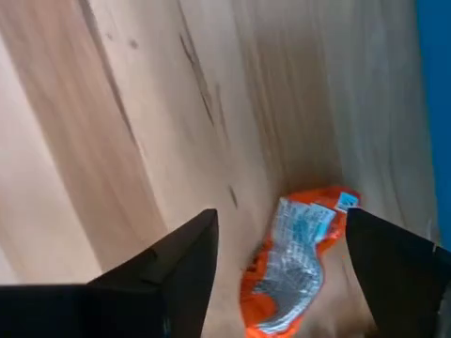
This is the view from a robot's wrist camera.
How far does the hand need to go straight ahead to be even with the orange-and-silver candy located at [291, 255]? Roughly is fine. Looking down the gripper's axis, the fingertips are behind the orange-and-silver candy located at [291, 255] by 1 cm.
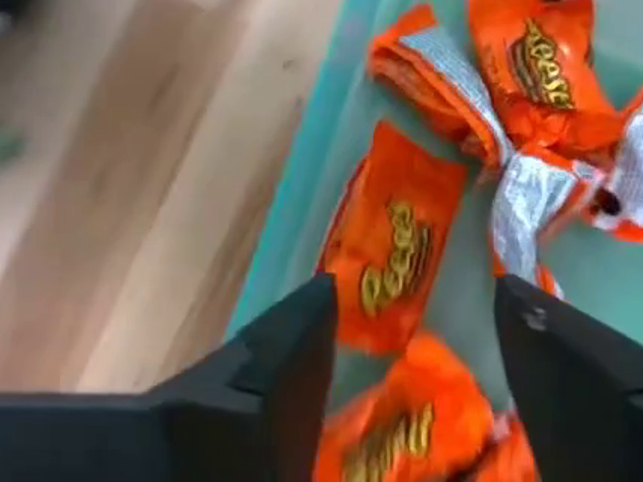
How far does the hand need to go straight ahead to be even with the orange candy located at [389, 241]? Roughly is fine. Looking down the gripper's axis, the fingertips are behind the orange candy located at [389, 241] by 6 cm.
